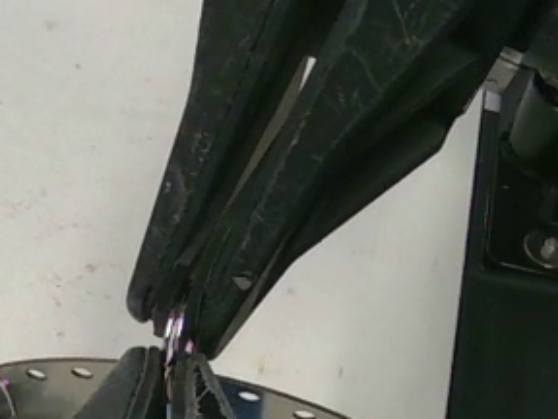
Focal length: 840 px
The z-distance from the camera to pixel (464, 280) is 19.5 inches.
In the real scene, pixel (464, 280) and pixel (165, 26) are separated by 11.7 inches, point to point.
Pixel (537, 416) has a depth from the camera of 17.2 inches.
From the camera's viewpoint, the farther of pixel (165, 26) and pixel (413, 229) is pixel (165, 26).
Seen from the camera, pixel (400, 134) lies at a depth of 6.9 inches.
